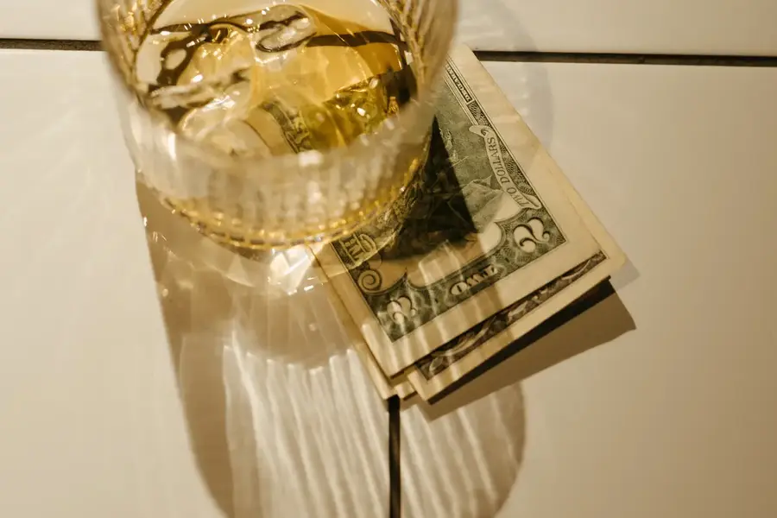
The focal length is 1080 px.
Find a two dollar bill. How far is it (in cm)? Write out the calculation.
Position in the image: (466, 249)
Edge pixels: (383, 396), (531, 132)
Size in the image = sqrt((531 - 383)^2 + (396 - 132)^2) = 303 px
Actual size ≈ 8.1 cm
Depth = focal length * actual size / size in the image = 1080 * 8.1 / 303 = 28.9 cm
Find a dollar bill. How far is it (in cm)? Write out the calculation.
Position in the image: (530, 305)
Edge pixels: (432, 398), (569, 183)
Size in the image = sqrt((569 - 432)^2 + (398 - 183)^2) = 255 px
Actual size ≈ 6.7 cm
Depth = focal length * actual size / size in the image = 1080 * 6.7 / 255 = 28.4 cm
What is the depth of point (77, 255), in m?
0.288
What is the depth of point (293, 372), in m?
0.280
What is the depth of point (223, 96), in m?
0.302
